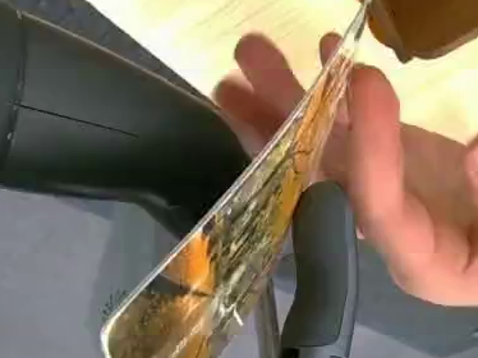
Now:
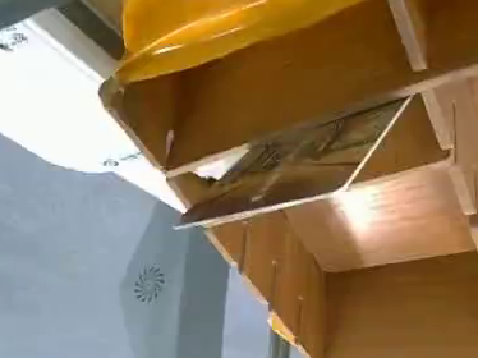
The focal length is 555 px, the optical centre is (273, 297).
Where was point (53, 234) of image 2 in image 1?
[9, 296]
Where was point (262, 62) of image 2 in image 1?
out of view
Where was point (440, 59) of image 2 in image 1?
out of view
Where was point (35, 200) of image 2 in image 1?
out of view
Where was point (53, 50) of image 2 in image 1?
out of view
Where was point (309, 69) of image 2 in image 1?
out of view
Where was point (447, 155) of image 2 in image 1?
out of view
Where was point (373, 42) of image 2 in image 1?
out of view
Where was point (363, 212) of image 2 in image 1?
out of view
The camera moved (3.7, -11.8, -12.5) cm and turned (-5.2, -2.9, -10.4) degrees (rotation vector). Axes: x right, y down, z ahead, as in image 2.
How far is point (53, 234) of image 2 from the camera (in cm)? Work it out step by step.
Same point in image 1: (9, 296)
Lens distortion: small
With the camera's turn undone = (9, 296) rotated by (5.2, 2.9, 10.4) degrees = (50, 202)
Shift in y = 202 - 234 = -32 px
Pixels from centre = 202 - 297 = -95 px
Depth = (focal length × move down - pixels from centre × move ahead) / shift = (555 × (-11.8) - (-95) × (-12.5)) / (-32) = (-6549 - 1187.5) / (-32) = -7736.5 / (-32) = 241.8 cm
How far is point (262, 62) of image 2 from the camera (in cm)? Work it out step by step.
Same point in image 1: out of view, so can't triangulate
Estimated depth ≈ 18.9 cm
